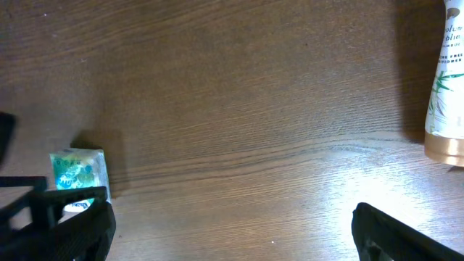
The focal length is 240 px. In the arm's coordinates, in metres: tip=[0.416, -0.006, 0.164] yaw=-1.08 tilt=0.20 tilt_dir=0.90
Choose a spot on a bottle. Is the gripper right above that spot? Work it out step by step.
Bottle: at (445, 112)
Spot straight below the gripper: (243, 124)
Offset right in the image ≈ 0.174 m
Offset up in the image ≈ 0.024 m
Image right, in the arm's axes = (cos(yaw), sin(yaw)) = (cos(-1.08), sin(-1.08)) = (0.471, -0.882)
Image up, in the arm's axes = (-sin(yaw), cos(yaw)) = (0.882, 0.471)
Move = offset right × image right + offset up × image up = 0.174 × (0.471, -0.882) + 0.024 × (0.882, 0.471) = (0.103, -0.142) m
New position = tip + move = (0.416, -0.006) + (0.103, -0.142) = (0.519, -0.148) m
Length of the move = √(0.103² + (-0.142)²) = 0.175 m
Lined up (within 0.02 m)? 0.175 ≥ 0.02, so no
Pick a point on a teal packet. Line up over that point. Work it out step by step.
Teal packet: at (77, 163)
Spot straight below the gripper: (243, 124)
Offset right in the image ≈ -0.178 m
Offset up in the image ≈ -0.043 m
Image right, in the arm's axes = (cos(yaw), sin(yaw)) = (cos(-1.08), sin(-1.08)) = (0.471, -0.882)
Image up, in the arm's axes = (-sin(yaw), cos(yaw)) = (0.882, 0.471)
Move = offset right × image right + offset up × image up = -0.178 × (0.471, -0.882) + (-0.043) × (0.882, 0.471) = (-0.122, 0.137) m
New position = tip + move = (0.416, -0.006) + (-0.122, 0.137) = (0.294, 0.131) m
Length of the move = √((-0.122)² + 0.137²) = 0.183 m
Lined up already (within 0.02 m)? 0.183 ≥ 0.02, so no
